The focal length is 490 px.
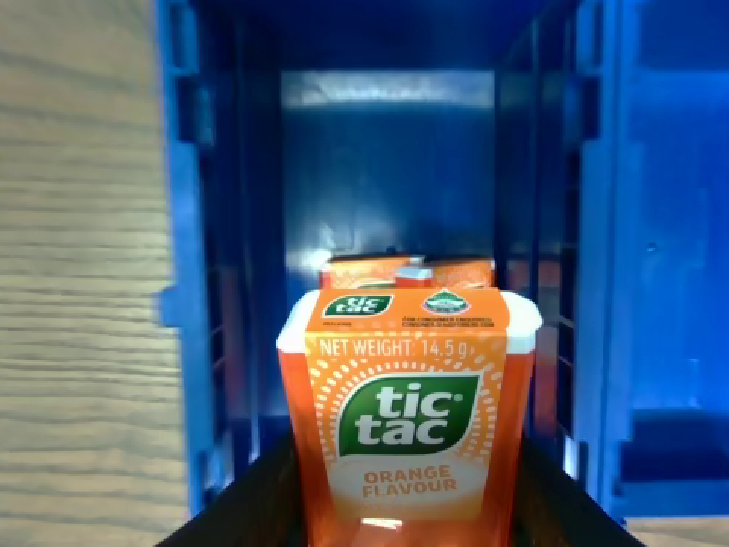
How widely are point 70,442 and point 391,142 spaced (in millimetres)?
176

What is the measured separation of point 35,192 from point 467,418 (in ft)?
0.634

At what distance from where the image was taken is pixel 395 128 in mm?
186

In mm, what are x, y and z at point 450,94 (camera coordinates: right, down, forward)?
(33, -68, 185)

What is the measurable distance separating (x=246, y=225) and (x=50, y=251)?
103 mm

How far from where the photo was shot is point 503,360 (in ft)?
0.232

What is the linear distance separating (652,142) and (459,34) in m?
0.091

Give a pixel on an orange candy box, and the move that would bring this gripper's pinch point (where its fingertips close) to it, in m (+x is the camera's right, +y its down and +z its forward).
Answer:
(415, 418), offset (0.001, -0.014, -0.022)

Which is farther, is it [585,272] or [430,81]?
[430,81]

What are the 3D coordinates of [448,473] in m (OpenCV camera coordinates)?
(0.013, 0.032, 0.077)

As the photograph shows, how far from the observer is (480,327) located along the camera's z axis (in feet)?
0.234

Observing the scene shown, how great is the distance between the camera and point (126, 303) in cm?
19.9

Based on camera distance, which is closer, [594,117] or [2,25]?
[594,117]

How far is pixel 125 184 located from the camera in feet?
0.635

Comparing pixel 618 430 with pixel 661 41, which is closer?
pixel 618 430

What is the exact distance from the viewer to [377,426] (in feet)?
0.247

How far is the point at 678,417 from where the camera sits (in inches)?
7.58

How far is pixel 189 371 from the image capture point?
4.50 inches
